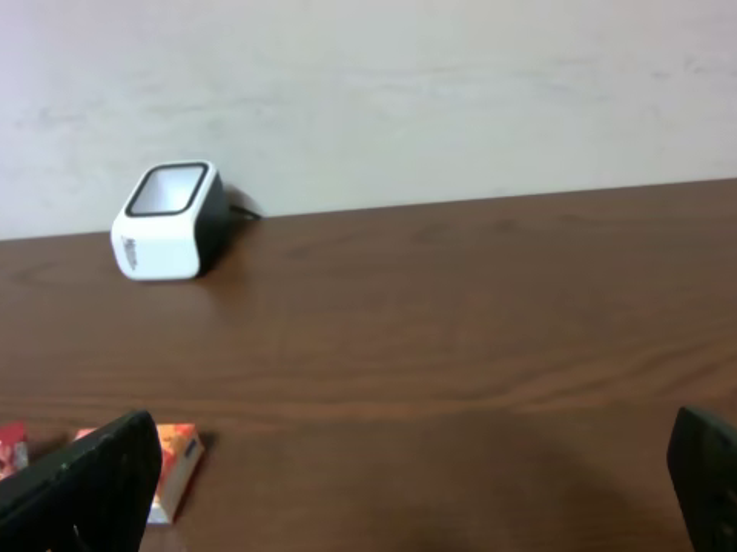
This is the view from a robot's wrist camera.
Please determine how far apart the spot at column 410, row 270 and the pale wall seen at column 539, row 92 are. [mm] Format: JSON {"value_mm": 238}
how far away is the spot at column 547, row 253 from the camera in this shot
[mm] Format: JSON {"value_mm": 448}
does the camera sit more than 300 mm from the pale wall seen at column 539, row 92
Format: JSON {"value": true}
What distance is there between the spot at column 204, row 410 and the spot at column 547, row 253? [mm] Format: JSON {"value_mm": 314}
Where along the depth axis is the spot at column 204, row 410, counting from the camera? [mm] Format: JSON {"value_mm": 345}
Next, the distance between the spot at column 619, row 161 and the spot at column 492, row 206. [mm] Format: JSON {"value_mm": 152}
